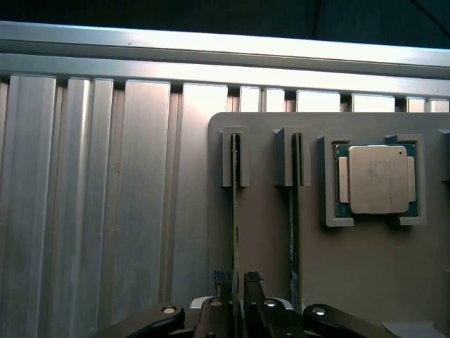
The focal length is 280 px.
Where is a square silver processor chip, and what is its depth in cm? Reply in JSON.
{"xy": [377, 167], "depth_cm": 17.2}
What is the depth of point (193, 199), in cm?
18.7
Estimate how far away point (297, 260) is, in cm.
16.1
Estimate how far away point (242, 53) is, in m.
0.195
